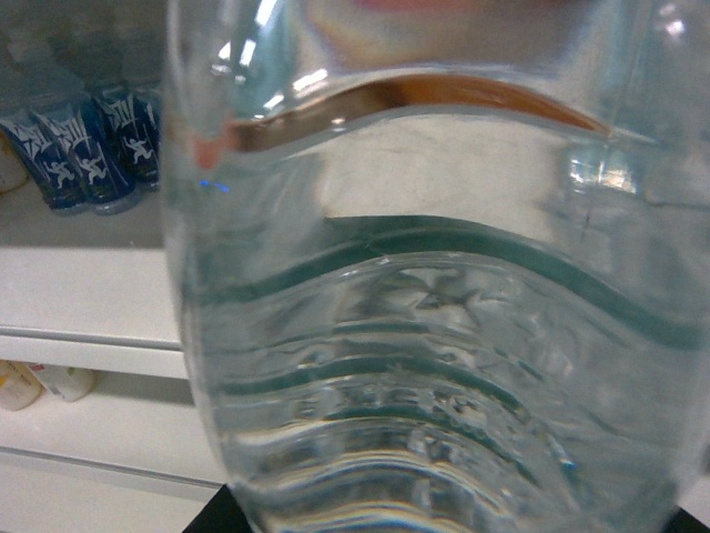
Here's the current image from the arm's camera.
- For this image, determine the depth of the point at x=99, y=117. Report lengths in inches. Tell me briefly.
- I'd estimate 21.8 inches.
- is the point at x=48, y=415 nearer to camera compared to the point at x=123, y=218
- No.
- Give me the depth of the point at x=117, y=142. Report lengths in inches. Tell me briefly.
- Estimated at 23.1 inches.
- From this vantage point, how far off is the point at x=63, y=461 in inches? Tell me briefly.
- 26.3 inches, roughly.
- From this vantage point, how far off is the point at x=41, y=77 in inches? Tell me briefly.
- It's about 19.9 inches away.
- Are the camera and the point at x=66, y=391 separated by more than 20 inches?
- Yes.
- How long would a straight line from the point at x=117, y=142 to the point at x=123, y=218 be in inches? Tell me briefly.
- approx 3.9 inches
